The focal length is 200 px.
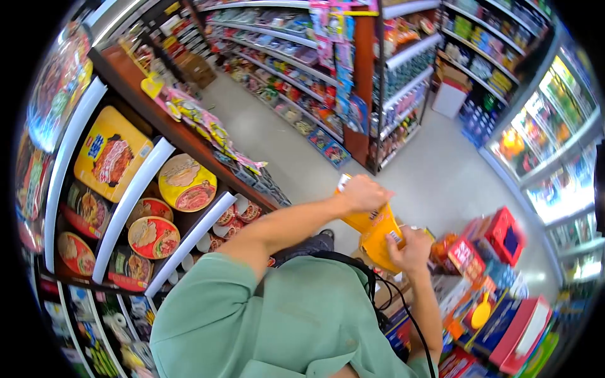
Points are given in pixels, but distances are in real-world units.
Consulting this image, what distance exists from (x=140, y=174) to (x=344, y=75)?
2.751 ft

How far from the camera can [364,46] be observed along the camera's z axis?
58.5 cm

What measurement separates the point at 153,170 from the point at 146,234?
22.1cm

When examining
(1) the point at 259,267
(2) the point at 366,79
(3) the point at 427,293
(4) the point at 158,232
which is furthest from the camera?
(2) the point at 366,79

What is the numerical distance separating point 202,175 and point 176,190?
0.096 meters

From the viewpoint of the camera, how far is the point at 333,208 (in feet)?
1.416

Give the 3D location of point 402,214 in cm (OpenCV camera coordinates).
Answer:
(72.9, 21.0, 144.4)

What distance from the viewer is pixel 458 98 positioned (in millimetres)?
1281

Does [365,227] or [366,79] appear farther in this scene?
[366,79]

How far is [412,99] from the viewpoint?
1102 millimetres

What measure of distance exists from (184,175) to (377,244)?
0.537 m

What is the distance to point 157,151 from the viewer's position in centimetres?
31.7

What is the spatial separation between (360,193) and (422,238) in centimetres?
17.5

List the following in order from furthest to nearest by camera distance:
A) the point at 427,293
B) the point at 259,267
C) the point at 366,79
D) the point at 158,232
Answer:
the point at 366,79, the point at 158,232, the point at 427,293, the point at 259,267

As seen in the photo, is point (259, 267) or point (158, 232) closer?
point (259, 267)

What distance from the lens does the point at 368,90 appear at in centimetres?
80.7

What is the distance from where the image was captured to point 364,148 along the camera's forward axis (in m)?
1.315

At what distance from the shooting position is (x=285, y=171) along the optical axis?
62.57 inches

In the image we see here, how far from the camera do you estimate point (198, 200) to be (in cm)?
50.7

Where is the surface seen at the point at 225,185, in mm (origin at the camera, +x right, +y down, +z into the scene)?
(-254, -8, 531)

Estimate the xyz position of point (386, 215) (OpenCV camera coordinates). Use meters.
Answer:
(0.172, 0.064, 0.429)

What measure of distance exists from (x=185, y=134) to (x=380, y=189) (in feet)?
1.547

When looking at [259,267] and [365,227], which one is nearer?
[259,267]
